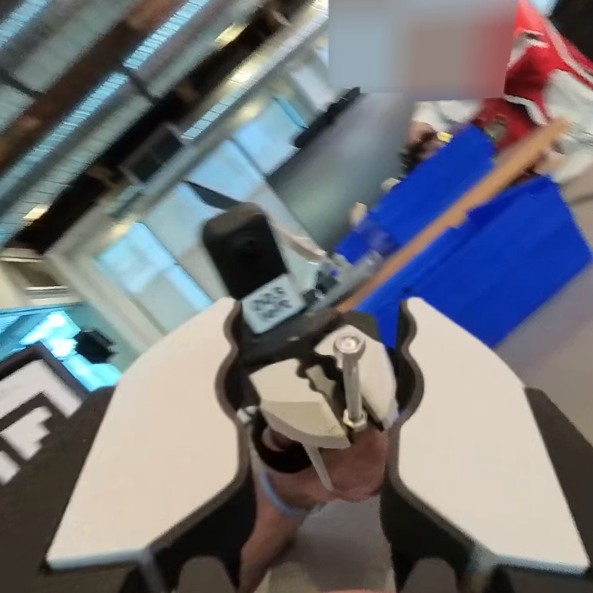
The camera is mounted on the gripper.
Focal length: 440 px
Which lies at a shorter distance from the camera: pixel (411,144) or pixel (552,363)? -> pixel (552,363)
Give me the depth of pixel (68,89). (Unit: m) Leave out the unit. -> 3.523
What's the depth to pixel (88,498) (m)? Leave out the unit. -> 0.068
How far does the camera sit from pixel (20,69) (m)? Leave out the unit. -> 2.692
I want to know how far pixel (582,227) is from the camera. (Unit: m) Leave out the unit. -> 0.550
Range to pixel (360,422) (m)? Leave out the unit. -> 0.167
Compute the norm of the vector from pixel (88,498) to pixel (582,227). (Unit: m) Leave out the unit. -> 0.640
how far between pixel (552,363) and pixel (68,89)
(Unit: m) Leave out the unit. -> 3.989
